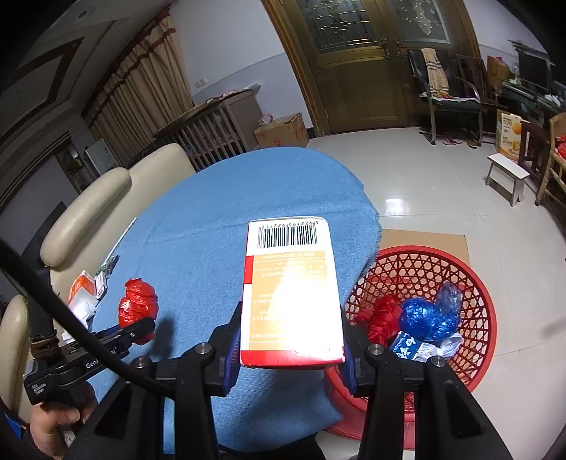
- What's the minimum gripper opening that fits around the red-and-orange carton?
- Best guess: 4.3 cm.
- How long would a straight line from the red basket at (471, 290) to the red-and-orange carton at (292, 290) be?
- Approximately 29.2 cm.
